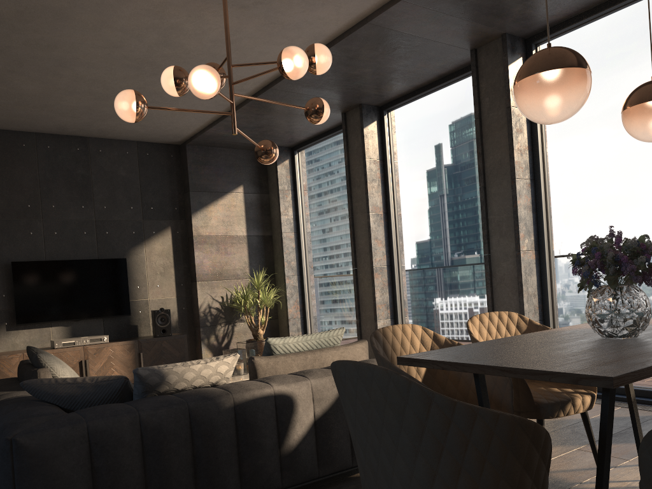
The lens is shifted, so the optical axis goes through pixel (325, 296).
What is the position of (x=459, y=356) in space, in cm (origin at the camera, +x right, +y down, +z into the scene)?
(44, 20, 188)

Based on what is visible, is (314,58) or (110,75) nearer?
(314,58)

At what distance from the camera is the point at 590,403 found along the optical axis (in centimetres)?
254

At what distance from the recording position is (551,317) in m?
4.79

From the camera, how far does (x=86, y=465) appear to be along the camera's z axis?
218 cm

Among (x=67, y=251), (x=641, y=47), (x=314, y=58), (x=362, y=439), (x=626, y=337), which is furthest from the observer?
(x=67, y=251)

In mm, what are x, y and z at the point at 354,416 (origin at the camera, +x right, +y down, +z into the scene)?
(78, 326, 1517)

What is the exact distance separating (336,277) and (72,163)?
3505 mm

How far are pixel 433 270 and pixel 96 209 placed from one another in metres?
4.15

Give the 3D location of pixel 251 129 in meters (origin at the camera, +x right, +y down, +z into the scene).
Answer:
(-0.92, -2.04, 6.90)

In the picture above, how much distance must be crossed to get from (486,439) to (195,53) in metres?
4.39

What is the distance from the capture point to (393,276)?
20.9 feet

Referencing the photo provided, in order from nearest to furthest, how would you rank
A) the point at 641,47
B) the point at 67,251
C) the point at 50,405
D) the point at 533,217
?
the point at 50,405 → the point at 641,47 → the point at 533,217 → the point at 67,251

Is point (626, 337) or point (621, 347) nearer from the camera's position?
point (621, 347)

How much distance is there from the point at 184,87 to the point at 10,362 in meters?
3.87

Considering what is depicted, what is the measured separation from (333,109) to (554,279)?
3.14 metres

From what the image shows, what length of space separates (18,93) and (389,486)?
217 inches

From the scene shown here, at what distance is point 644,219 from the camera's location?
413cm

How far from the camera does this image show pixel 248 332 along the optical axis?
783cm

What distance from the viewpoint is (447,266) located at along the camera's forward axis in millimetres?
5747

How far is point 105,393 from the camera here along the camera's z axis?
2.55 metres

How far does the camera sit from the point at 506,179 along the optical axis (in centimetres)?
477

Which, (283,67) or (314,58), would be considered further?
(314,58)
